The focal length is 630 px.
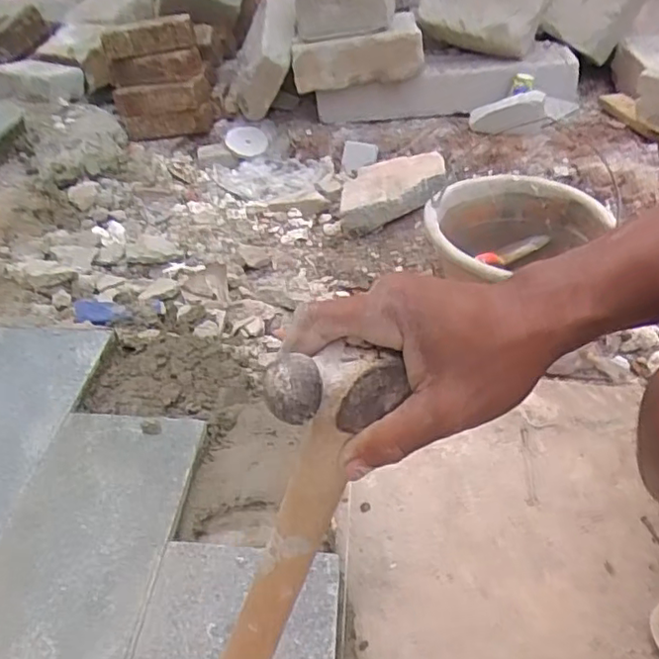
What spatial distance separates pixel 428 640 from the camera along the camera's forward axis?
542 mm

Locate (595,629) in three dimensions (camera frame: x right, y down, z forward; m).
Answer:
(0.232, 0.262, 0.546)

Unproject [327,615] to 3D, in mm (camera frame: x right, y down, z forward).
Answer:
(-2, 224, 490)

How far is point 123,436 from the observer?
0.631 m

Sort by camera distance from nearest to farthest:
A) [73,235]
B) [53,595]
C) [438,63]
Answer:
[53,595] < [73,235] < [438,63]

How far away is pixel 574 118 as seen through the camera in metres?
1.419

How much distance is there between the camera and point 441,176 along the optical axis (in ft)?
3.964

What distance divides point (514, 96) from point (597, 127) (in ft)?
0.631

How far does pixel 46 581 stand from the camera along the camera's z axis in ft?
1.662

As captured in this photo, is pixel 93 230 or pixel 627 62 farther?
pixel 627 62

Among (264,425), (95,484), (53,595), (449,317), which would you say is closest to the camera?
(449,317)

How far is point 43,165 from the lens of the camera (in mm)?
1294

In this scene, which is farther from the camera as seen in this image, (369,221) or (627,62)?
(627,62)

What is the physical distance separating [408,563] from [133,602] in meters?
0.251

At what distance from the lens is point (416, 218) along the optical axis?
1.199 meters

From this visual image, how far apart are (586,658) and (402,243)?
76.5 cm

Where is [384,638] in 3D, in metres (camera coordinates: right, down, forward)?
(0.048, 0.269, 0.543)

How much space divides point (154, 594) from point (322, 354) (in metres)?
0.326

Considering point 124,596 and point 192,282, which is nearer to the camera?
point 124,596

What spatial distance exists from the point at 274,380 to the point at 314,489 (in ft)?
0.254

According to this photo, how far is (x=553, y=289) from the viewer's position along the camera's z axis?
0.306 metres

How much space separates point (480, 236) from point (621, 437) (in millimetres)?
376

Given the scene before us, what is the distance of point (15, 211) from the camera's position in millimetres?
1167
